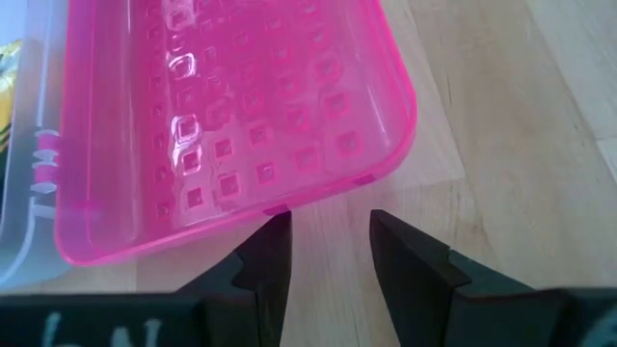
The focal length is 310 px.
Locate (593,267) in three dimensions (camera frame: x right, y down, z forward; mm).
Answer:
(96, 32, 105)

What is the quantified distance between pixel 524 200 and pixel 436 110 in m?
0.049

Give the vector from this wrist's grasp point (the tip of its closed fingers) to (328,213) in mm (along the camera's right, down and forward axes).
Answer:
(-3, -2, 19)

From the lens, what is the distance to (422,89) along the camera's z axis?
0.450 ft

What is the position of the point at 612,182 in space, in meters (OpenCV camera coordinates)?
(0.110, 0.004, 0.111)

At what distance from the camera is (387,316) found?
0.112 m

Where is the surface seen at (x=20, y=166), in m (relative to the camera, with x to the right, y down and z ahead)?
(-0.109, -0.003, 0.117)

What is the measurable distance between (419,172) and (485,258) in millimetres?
39

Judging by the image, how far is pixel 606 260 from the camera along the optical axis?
0.105 m

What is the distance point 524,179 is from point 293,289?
0.098 m

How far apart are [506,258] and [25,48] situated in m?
0.209

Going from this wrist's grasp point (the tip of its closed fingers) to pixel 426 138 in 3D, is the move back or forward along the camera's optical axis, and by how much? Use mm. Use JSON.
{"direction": "forward", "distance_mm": 21}

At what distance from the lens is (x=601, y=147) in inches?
4.55

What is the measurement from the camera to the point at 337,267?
121 mm

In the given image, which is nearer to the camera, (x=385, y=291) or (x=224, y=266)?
(x=224, y=266)

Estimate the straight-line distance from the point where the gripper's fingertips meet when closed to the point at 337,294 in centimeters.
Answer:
2.9

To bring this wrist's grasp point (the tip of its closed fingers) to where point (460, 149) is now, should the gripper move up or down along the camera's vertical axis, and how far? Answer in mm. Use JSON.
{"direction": "up", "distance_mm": 28}

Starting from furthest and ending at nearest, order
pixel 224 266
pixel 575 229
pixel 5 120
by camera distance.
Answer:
pixel 5 120 > pixel 575 229 > pixel 224 266

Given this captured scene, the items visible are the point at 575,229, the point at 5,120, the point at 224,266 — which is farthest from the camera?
the point at 5,120

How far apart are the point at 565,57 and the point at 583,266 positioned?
0.085 m

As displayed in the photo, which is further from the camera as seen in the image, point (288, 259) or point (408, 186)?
point (408, 186)

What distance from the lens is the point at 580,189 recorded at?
0.113m

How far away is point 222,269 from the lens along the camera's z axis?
64 mm

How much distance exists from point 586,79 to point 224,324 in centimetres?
16.0

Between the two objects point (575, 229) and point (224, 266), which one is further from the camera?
point (575, 229)

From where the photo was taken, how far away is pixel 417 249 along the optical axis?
0.075m

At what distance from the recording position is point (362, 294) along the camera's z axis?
0.116 metres
